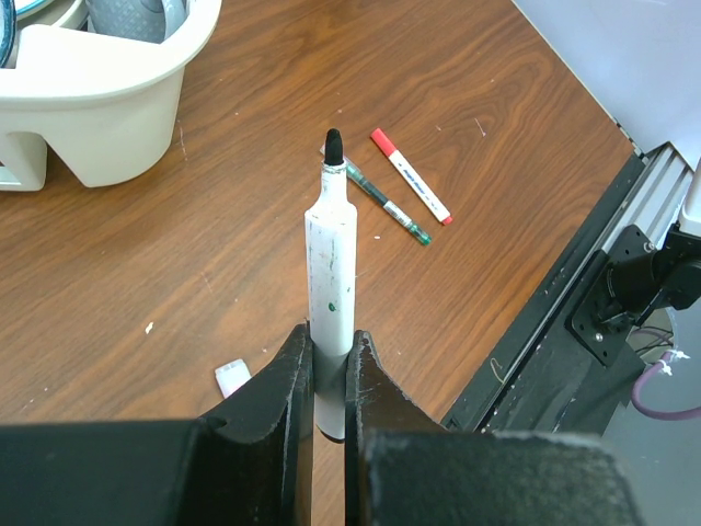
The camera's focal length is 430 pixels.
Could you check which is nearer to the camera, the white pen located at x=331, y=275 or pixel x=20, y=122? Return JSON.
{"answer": "white pen located at x=331, y=275"}
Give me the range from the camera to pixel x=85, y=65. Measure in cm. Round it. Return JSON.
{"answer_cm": 24}
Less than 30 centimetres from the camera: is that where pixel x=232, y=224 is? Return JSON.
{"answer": false}
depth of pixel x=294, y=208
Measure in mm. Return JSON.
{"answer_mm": 389}
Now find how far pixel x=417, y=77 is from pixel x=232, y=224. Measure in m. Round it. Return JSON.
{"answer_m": 0.29}
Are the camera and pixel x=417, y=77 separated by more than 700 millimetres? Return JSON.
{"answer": false}
